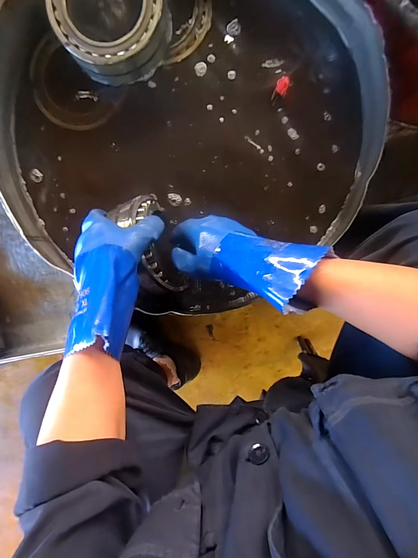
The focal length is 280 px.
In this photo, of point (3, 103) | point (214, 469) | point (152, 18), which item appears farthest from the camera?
point (3, 103)

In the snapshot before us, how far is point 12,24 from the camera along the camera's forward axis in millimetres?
416

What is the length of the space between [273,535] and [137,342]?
60.2 cm

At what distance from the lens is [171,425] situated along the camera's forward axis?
0.394 meters

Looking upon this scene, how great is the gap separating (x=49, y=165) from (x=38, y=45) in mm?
182

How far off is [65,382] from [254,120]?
45.6cm

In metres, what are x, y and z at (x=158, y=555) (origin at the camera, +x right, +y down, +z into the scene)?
(-0.037, 0.202, 0.208)

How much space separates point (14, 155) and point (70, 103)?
0.412 ft

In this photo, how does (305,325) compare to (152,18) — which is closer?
(152,18)

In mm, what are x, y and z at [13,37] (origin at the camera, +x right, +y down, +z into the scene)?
(-292, -360, 424)

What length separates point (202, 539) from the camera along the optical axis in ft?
0.749

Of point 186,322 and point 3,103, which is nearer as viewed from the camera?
point 3,103

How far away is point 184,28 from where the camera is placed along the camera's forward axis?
0.449 metres

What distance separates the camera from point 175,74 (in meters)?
0.455

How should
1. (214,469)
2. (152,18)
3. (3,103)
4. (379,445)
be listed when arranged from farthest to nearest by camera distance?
(3,103) → (152,18) → (214,469) → (379,445)

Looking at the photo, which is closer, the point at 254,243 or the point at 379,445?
the point at 379,445

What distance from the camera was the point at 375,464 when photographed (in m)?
0.183

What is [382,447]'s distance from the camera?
18.7cm

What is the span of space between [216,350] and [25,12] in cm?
76.6

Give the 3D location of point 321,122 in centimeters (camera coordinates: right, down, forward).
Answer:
(17.9, -24.8, 45.2)

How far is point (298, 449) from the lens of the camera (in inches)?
9.18

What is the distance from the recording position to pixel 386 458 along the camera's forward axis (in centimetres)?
18.2

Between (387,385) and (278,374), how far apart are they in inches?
23.47
